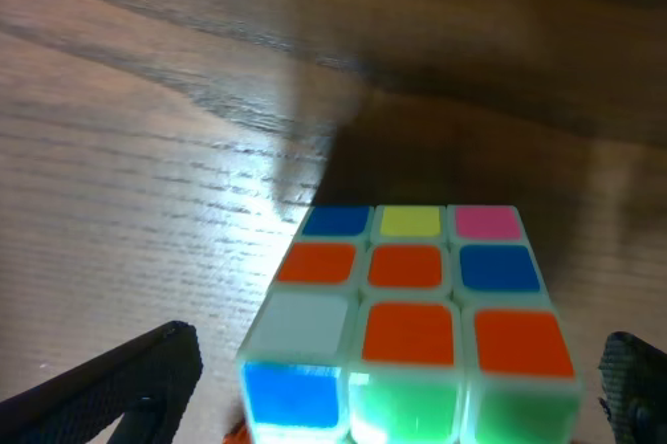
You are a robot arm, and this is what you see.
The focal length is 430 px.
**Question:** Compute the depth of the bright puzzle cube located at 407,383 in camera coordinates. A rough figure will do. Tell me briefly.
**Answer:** Roughly 68 mm from the viewpoint.

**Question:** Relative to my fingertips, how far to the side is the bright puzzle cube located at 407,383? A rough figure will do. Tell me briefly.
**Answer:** About 2 mm right.

